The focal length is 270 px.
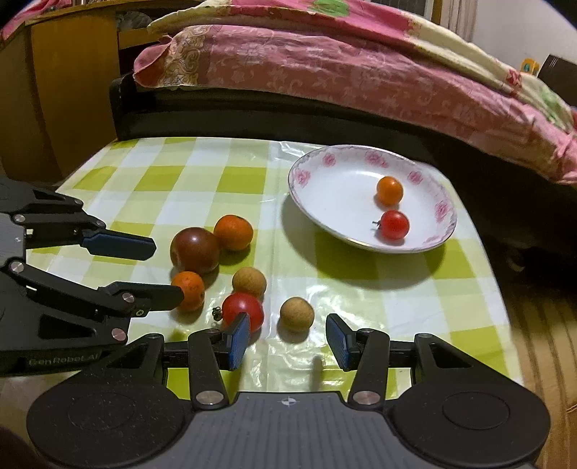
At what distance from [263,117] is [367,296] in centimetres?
28.4

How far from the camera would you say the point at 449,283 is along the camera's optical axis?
0.730 ft

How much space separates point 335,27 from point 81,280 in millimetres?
451

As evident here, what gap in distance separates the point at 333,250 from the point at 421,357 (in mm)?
177

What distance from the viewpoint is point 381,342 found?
8.6 centimetres

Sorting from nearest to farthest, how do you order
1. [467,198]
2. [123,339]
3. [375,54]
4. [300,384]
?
[123,339], [300,384], [375,54], [467,198]

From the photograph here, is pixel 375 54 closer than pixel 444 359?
No

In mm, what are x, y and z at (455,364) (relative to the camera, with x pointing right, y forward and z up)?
(52, 67, -34)

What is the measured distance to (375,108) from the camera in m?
0.33

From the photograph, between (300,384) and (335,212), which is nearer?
(300,384)

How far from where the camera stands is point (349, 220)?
0.864ft

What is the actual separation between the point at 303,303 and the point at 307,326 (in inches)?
0.65

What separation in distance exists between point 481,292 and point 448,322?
0.06 meters

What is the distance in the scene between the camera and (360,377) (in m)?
0.07

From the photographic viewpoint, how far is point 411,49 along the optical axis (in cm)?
27.6

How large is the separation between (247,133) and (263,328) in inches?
11.58

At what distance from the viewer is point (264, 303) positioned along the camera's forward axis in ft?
0.67

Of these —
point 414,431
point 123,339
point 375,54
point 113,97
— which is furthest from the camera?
point 113,97

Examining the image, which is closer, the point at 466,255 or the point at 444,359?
the point at 444,359

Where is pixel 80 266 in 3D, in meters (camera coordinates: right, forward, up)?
(-0.207, 0.205, -0.012)

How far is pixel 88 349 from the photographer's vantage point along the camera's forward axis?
79mm

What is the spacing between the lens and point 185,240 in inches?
7.71

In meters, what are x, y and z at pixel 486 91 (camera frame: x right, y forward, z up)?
(0.310, 0.276, 0.257)
